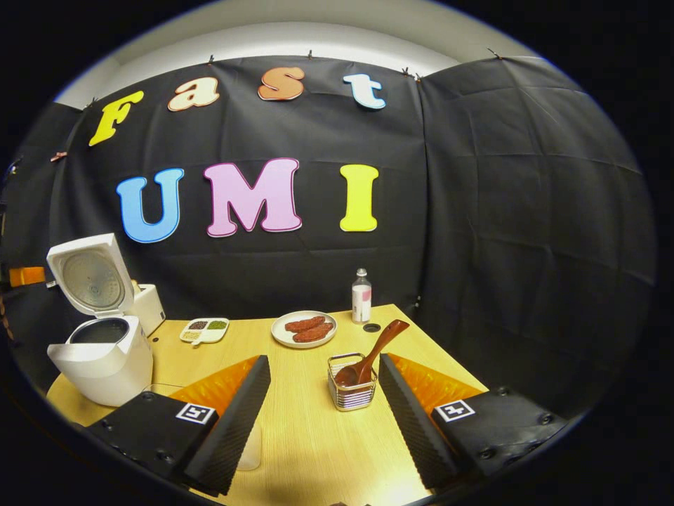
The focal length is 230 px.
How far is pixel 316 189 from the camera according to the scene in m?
0.847

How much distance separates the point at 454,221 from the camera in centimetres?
92.0

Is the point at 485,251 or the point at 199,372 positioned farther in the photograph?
the point at 485,251

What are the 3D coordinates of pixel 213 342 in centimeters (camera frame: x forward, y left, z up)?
(55.5, 37.0, -30.6)

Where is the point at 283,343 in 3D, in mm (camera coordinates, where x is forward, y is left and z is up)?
(567, 144, -284)

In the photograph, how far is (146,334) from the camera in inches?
19.50

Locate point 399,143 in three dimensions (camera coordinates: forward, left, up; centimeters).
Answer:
(95.8, -31.5, 60.7)

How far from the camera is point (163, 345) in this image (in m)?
0.492

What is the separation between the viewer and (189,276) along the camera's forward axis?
725 mm

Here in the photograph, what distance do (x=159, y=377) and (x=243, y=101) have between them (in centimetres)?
112.1

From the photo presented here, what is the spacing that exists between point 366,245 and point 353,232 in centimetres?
8.8

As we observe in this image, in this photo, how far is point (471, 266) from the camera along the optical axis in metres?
0.846

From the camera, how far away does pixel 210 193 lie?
2.326ft

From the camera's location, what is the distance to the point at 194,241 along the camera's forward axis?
0.714 metres

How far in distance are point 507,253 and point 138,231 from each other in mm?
1424

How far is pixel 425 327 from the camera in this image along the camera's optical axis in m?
1.064

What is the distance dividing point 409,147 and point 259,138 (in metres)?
0.715

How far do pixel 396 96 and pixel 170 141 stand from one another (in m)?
1.137

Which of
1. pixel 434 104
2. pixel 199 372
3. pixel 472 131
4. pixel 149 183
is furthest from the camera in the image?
pixel 434 104

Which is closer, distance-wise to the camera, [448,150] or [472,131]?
[472,131]

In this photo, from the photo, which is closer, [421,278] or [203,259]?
[203,259]

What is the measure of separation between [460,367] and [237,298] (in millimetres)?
797

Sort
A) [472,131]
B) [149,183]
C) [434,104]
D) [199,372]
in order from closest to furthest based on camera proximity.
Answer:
[199,372], [149,183], [472,131], [434,104]
